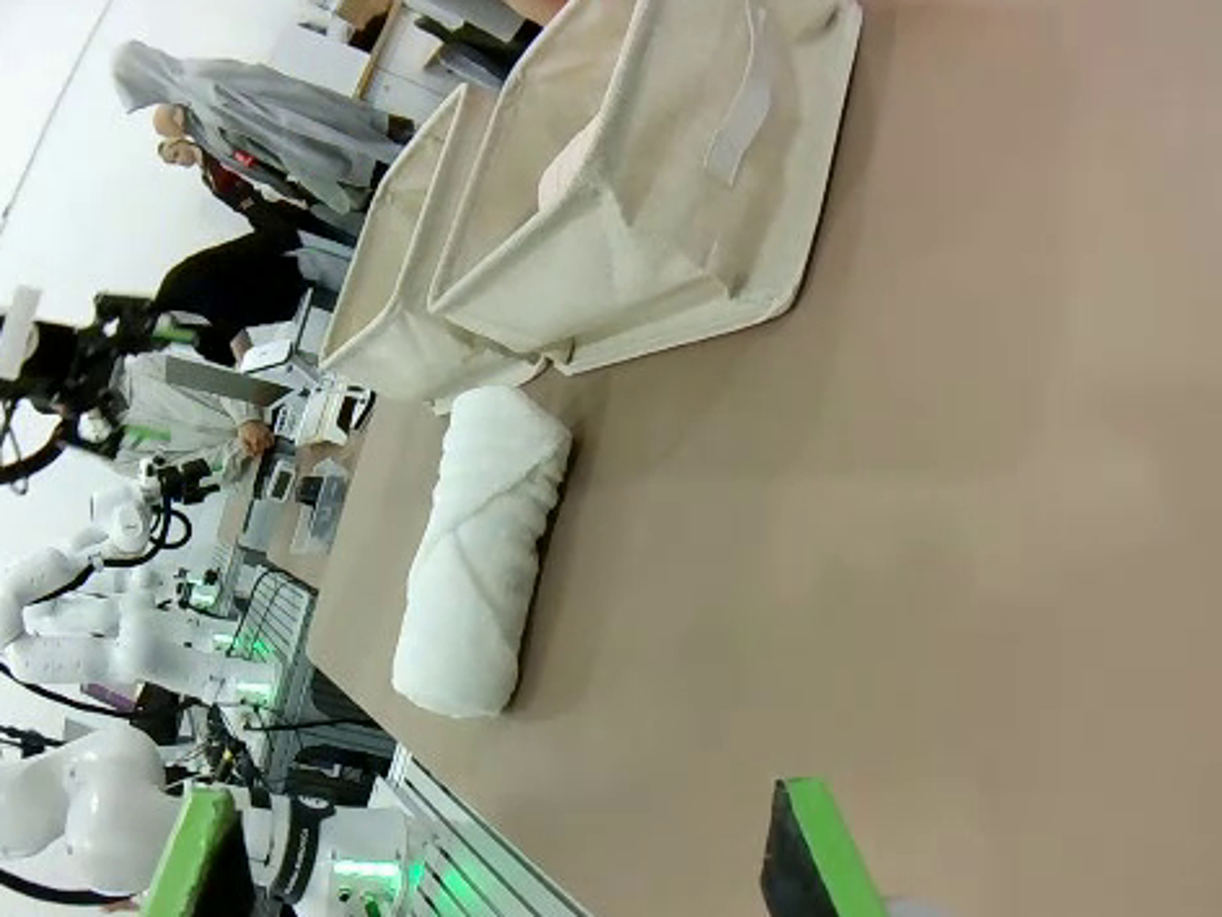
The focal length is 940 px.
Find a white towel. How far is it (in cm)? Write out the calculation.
Pixel: (485, 558)
Opposite edges: (442, 714), (519, 389)
Size in the image = sqrt((519 - 442)^2 + (714 - 389)^2) = 334 px
Physical size ≈ 21.6 cm
Distance from the camera = focal length * physical size / size in the image = 940 * 21.6 / 334 = 60.8 cm
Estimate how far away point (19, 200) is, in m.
4.397
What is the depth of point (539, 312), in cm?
56.7
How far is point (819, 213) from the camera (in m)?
0.450
